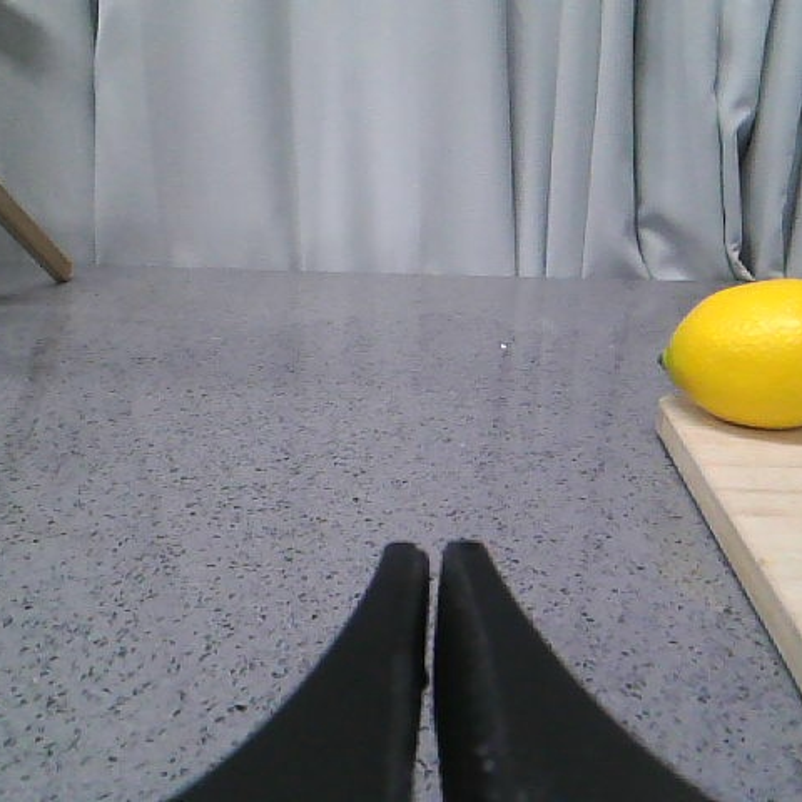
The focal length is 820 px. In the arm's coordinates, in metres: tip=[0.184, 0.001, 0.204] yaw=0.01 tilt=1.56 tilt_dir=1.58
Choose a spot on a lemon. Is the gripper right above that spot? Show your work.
Lemon: at (777, 351)
Going straight down, the gripper lands: below the image
Error right in the image ≈ 0.147 m
Error up in the image ≈ 0.226 m
Image right, in the arm's axes = (cos(yaw), sin(yaw)) = (cos(0.01), sin(0.01)) = (1.000, 0.010)
Image up, in the arm's axes = (-sin(yaw), cos(yaw)) = (-0.010, 1.000)
Move = error right · image right + error up · image up = 0.147 · (1.000, 0.010) + 0.226 · (-0.010, 1.000) = (0.145, 0.227) m
Target = tip + move = (0.184, 0.001) + (0.145, 0.227) = (0.329, 0.228) m
Length of the move = √(0.145² + 0.227²) = 0.269 m
Lined up (within 0.02 m)? 0.269 ≥ 0.02, so no
